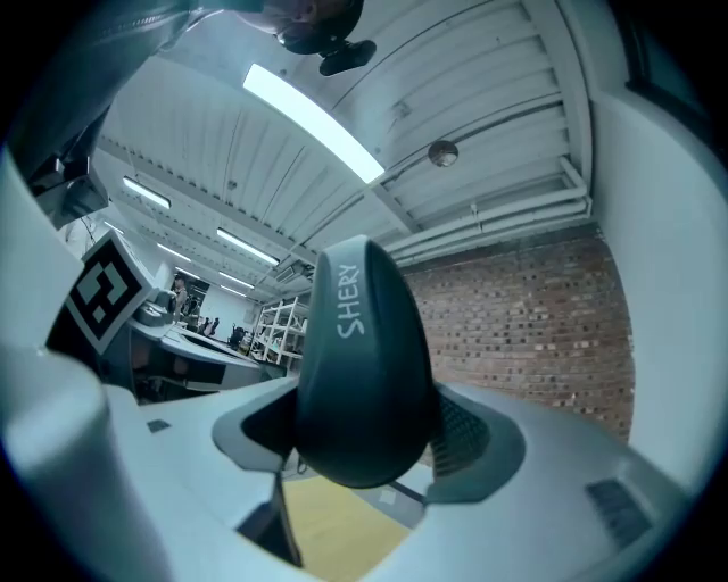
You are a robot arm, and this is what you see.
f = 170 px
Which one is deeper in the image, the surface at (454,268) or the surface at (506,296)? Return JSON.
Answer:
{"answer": "surface at (454,268)"}
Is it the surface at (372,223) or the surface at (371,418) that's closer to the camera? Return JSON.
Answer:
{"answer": "surface at (371,418)"}
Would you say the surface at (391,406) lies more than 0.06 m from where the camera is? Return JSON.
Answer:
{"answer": true}
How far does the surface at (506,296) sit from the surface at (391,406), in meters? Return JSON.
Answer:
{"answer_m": 1.66}
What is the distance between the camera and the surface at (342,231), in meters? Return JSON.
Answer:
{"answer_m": 2.34}
